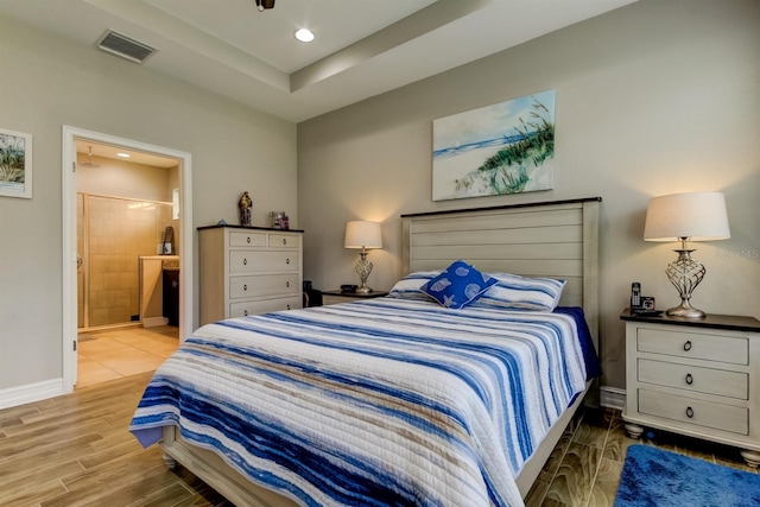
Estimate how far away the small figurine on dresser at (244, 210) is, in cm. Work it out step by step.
Endpoints: (245, 191), (245, 226)
True size ≈ 38.6 cm
Size in pixels = 226 − 191 = 35 px
Focal length ≈ 370 px
Depth = focal length × true size / size in pixels = 370 × 38.6 / 35 = 408.1 cm
